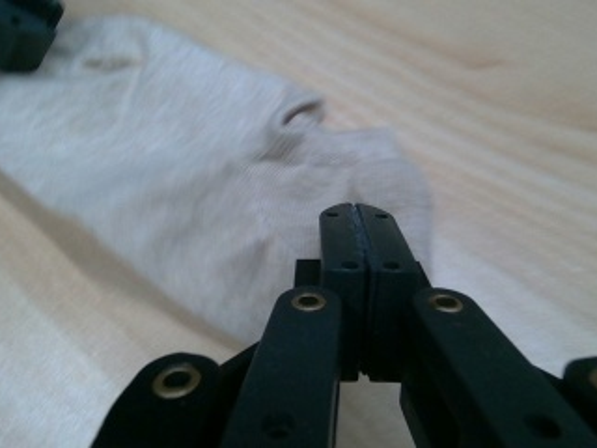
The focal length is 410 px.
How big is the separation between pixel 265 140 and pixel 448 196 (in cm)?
5.9

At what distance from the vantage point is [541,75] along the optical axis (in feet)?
0.490

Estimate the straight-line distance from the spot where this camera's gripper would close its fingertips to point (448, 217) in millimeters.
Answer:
35

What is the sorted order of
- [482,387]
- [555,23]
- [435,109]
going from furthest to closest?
[555,23], [435,109], [482,387]

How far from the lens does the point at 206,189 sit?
0.109 m

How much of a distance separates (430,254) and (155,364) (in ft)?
0.273

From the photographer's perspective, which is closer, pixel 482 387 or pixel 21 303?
pixel 482 387

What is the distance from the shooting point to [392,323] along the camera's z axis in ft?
0.251

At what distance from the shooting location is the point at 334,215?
99 mm

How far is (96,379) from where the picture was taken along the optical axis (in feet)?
0.342

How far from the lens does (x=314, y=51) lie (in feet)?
0.510

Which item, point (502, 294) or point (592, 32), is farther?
point (592, 32)

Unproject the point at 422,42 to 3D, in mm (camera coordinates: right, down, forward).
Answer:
(49, -72, 158)

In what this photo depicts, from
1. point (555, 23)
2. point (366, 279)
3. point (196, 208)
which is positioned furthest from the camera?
point (555, 23)

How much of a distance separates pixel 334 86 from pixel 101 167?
8.3 centimetres

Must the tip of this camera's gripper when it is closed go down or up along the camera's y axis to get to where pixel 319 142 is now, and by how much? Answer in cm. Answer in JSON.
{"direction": "up", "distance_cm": 3.3}

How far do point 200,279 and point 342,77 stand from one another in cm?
9.4

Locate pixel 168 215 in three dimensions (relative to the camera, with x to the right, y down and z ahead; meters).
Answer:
(-0.033, -0.002, 0.104)

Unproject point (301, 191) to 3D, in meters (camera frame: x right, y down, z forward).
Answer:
(0.001, -0.009, 0.111)

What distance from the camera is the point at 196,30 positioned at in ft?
0.528

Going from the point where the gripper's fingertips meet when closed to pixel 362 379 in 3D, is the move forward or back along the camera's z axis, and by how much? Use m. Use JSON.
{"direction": "back", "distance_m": 0.020}

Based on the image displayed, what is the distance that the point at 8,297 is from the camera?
113 mm

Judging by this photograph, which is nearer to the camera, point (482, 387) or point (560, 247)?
point (482, 387)

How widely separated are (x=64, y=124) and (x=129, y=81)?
0.026 metres

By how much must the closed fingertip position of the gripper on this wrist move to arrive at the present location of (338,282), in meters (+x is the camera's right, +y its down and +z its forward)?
(-0.007, 0.003, -0.035)

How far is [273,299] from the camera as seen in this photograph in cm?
9.7
